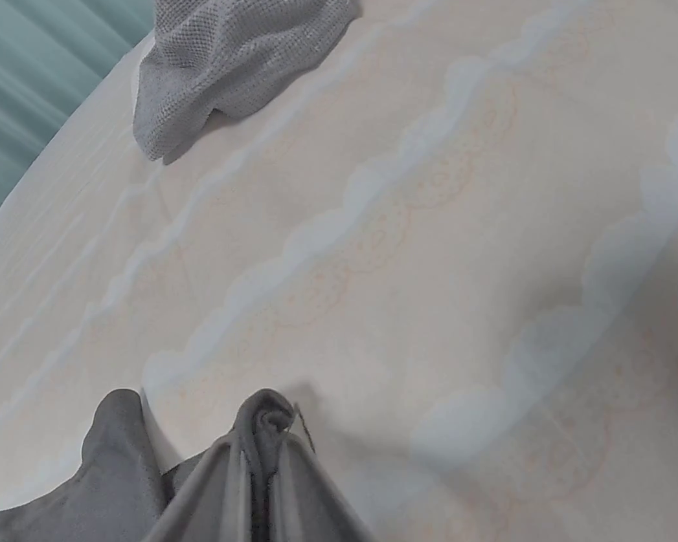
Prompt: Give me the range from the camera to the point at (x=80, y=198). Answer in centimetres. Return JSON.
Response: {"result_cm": 27.8}

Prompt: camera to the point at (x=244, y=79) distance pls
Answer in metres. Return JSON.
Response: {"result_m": 0.161}

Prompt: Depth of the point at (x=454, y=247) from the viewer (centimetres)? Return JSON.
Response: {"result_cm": 9.8}

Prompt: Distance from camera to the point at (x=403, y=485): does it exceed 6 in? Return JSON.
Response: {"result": false}

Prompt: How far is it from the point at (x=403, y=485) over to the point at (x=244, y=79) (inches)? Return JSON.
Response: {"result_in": 7.4}

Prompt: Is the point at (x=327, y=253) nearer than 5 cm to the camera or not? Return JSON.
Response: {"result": false}

